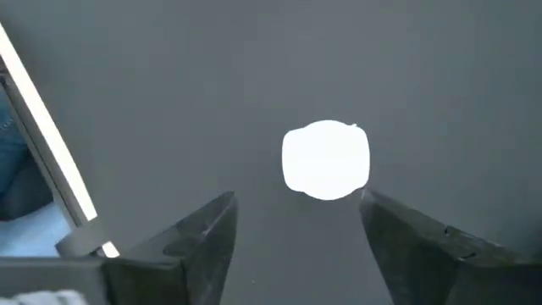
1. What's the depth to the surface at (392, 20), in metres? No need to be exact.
0.21
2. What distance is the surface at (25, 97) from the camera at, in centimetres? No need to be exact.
26
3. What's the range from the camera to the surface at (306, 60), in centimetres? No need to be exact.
22
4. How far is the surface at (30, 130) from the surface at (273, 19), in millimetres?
254
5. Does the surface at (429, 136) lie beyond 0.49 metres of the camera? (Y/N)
N
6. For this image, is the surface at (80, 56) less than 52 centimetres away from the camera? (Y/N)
Y
